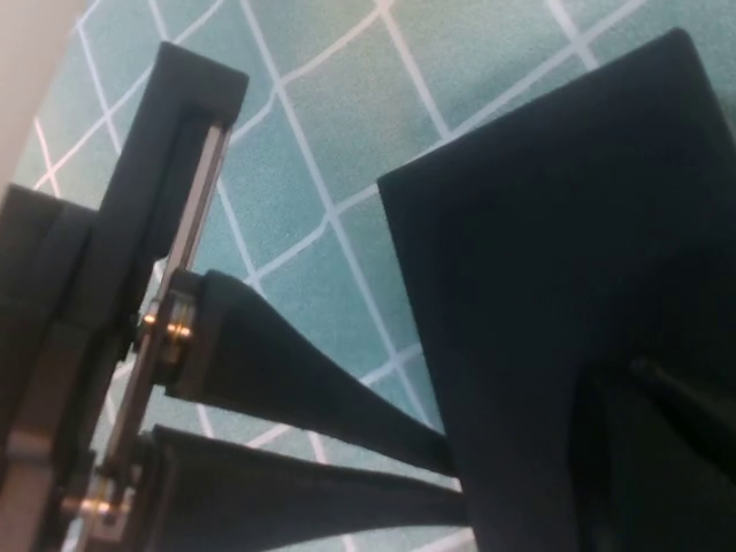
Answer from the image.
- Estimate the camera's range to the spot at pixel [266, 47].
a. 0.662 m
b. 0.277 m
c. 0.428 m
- b
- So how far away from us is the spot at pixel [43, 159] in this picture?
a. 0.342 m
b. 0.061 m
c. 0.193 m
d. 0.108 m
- a
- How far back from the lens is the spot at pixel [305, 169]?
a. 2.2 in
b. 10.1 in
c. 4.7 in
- b
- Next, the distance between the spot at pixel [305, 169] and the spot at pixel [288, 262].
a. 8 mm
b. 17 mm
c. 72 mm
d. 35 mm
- d
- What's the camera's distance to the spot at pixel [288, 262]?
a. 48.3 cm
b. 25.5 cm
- b
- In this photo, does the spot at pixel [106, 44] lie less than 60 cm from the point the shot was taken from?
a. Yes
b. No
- a
